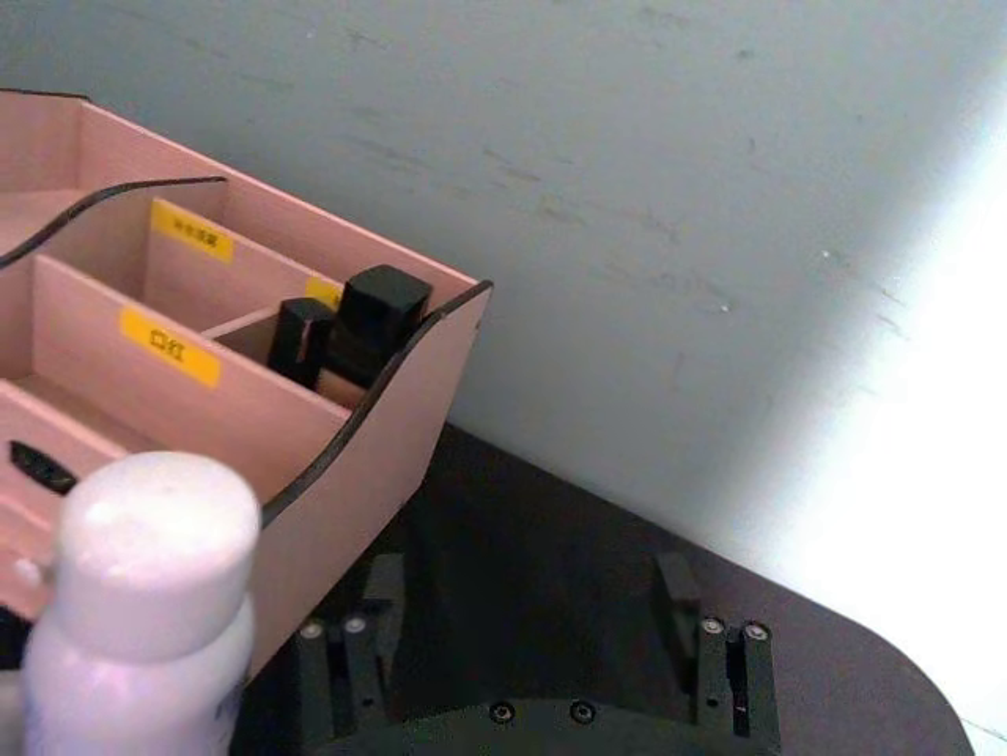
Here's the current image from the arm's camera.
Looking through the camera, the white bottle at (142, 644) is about 11 cm away.
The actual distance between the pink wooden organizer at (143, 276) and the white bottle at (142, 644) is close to 26 cm.
